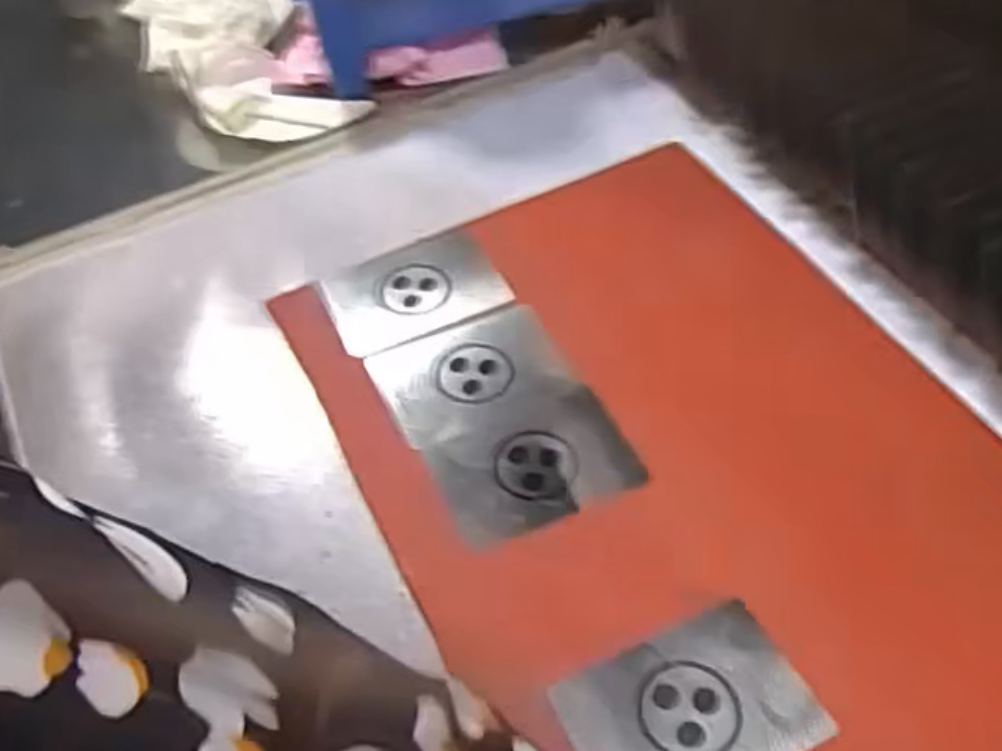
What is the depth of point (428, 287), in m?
0.540
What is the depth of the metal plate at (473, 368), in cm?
50.0
